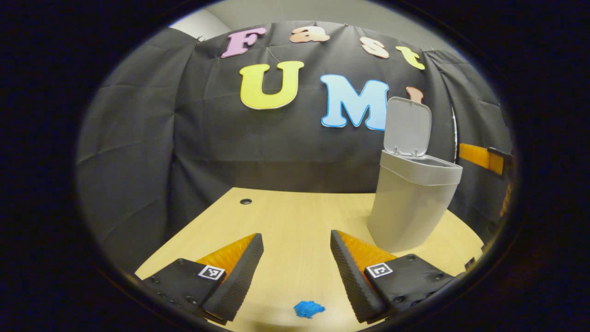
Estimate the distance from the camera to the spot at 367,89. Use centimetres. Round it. 55 cm.
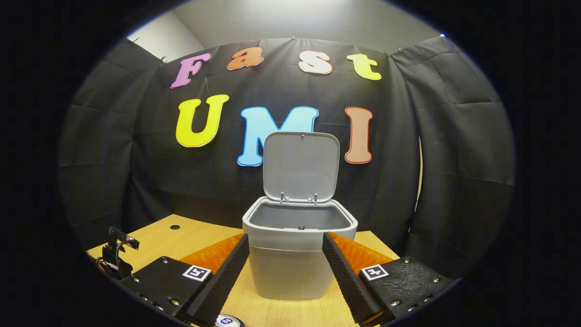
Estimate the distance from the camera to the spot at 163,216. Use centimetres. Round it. 59 cm.
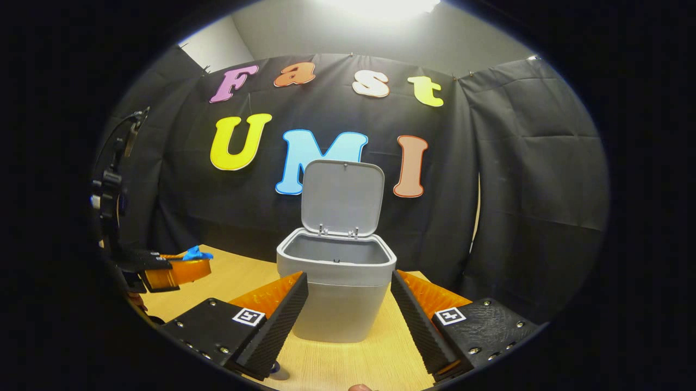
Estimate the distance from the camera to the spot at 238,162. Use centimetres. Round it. 60 cm.
